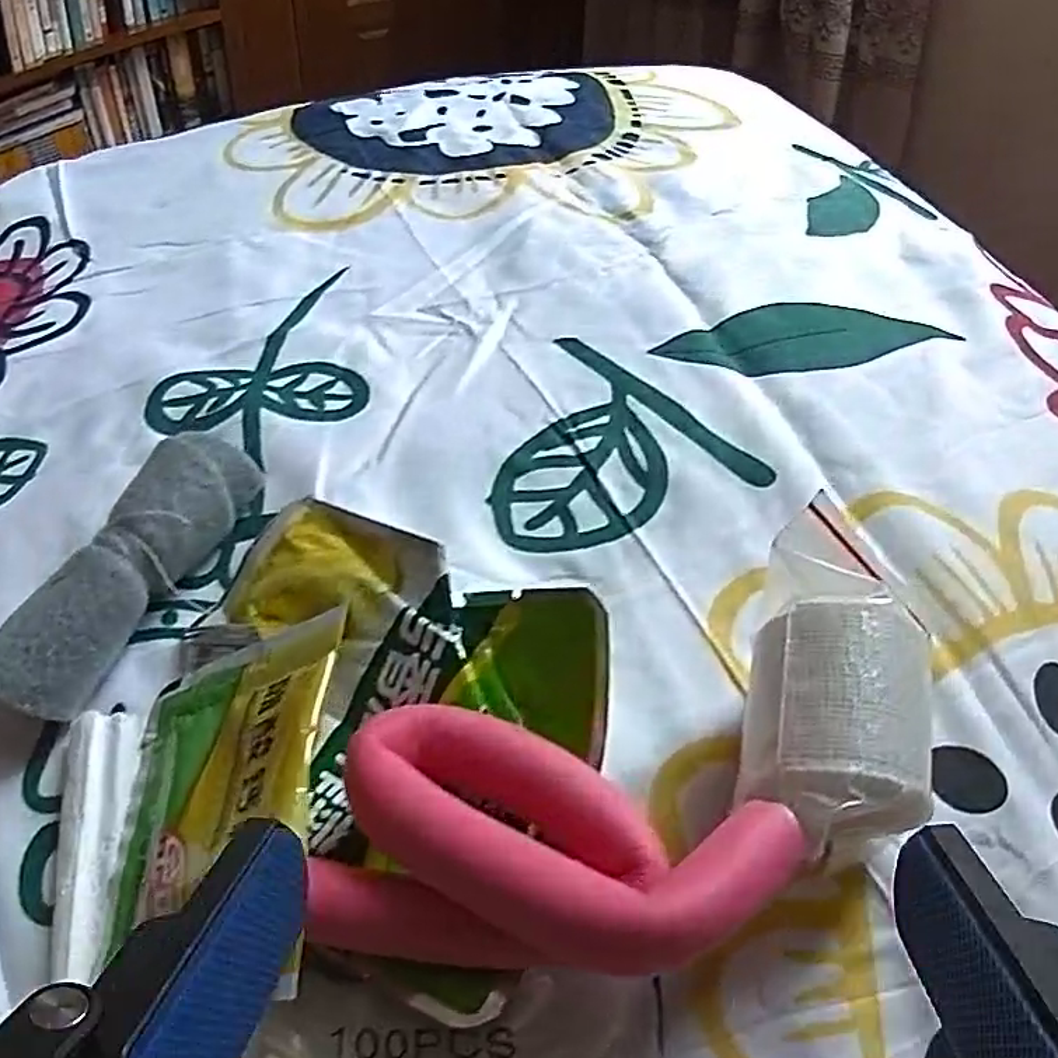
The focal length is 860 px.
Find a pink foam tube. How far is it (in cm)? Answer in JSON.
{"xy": [597, 900], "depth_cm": 12.5}
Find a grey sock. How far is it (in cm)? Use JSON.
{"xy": [52, 652], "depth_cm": 16.5}
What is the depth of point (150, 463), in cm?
19.6
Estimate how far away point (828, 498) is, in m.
0.227
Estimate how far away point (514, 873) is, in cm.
12.8
